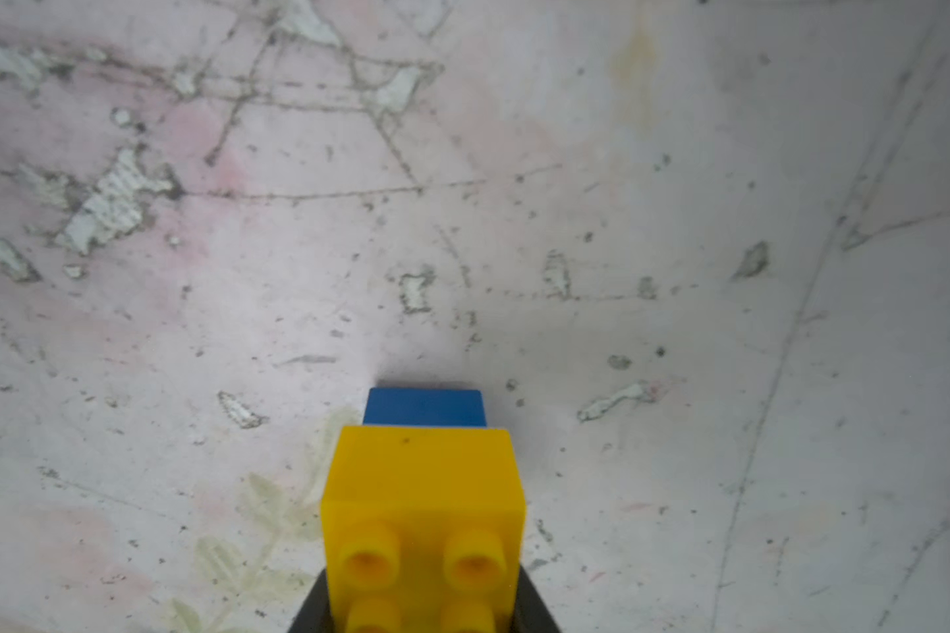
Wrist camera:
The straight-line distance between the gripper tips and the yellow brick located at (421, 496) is 1.4 in.
